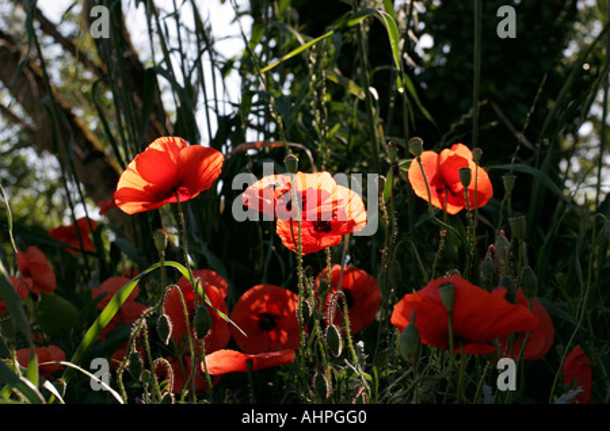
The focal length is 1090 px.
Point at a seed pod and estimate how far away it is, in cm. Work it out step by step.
Location: (410, 342)
Edges: (410, 362), (411, 312)
Size in the image = sqrt((411 - 410)^2 + (362 - 312)^2) = 50 px
Actual size ≈ 2.4 cm
Distance from the camera = focal length * actual size / size in the image = 1090 * 2.4 / 50 = 52.3 cm
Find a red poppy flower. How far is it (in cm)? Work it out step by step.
Location: (466, 316)
Edges: (393, 309), (537, 323)
Size in the image = sqrt((537 - 393)^2 + (323 - 309)^2) = 145 px
Actual size ≈ 7.2 cm
Distance from the camera = focal length * actual size / size in the image = 1090 * 7.2 / 145 = 54.1 cm
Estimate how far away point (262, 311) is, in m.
0.782
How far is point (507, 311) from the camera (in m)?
0.539
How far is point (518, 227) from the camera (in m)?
0.598
